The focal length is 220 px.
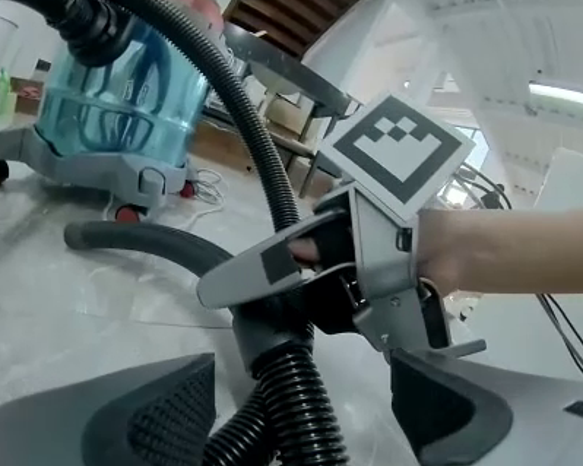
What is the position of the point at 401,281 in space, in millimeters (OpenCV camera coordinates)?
(58, 25, 107)

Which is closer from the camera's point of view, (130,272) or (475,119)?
(130,272)

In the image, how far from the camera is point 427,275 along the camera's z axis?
118mm

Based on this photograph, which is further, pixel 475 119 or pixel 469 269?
pixel 475 119

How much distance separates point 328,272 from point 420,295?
5.8 cm

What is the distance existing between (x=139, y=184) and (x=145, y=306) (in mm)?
163

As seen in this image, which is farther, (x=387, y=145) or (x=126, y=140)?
(x=126, y=140)

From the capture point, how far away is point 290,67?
1.262 m

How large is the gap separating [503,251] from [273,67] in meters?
1.567

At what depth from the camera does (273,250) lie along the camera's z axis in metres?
0.131

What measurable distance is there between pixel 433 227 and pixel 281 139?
5.407ft

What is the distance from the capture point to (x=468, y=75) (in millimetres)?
2379

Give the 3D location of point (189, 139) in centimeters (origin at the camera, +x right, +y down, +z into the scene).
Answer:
(-20.7, -19.0, 41.4)

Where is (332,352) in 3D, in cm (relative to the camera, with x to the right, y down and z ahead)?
(4.9, 14.8, 24.7)

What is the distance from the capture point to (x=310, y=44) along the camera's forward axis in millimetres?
2832

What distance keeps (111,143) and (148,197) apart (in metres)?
0.114

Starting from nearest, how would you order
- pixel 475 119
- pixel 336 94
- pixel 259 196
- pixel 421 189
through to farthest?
pixel 421 189 → pixel 259 196 → pixel 336 94 → pixel 475 119

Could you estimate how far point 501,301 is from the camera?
0.391m

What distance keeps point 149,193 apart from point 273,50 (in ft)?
4.665

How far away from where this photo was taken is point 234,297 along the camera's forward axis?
137 mm

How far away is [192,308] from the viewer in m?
0.225

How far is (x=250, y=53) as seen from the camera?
3.775ft

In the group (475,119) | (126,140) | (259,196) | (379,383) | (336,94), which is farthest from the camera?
(475,119)
